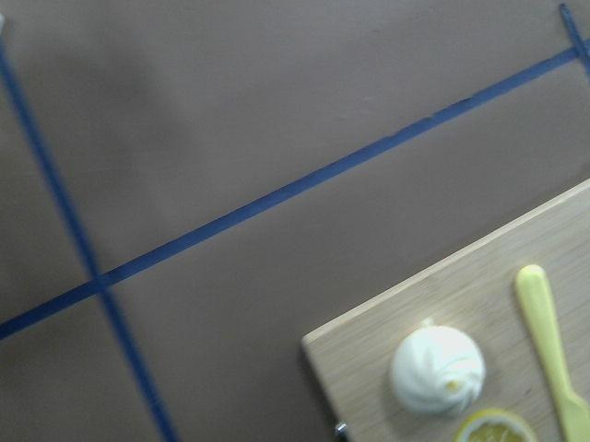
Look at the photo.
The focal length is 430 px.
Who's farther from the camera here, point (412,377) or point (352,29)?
Point (352,29)
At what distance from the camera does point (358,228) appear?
12.5 inches
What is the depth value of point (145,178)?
12.2 inches
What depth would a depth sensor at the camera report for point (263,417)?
12.0 inches
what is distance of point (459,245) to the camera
12.6 inches
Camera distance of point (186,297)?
12.1 inches
